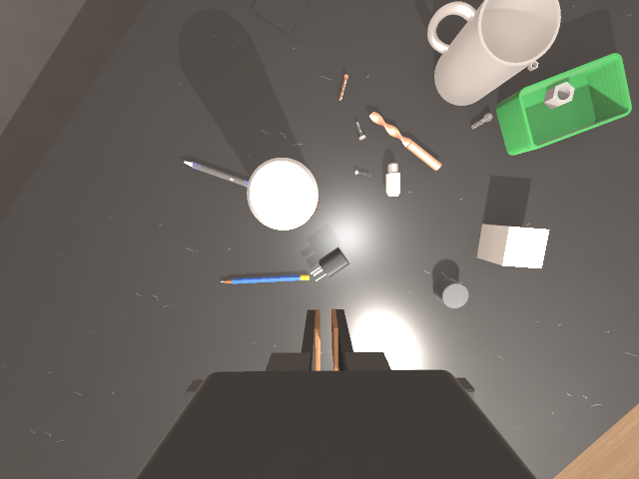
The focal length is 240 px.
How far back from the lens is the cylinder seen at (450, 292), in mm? Roughly 334 millimetres.
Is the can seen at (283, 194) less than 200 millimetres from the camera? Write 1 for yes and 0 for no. 0
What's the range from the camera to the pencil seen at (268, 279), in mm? Roughly 356 millimetres.
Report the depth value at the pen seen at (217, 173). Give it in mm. Roughly 336 millimetres.
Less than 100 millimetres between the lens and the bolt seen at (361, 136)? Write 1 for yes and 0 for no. 0
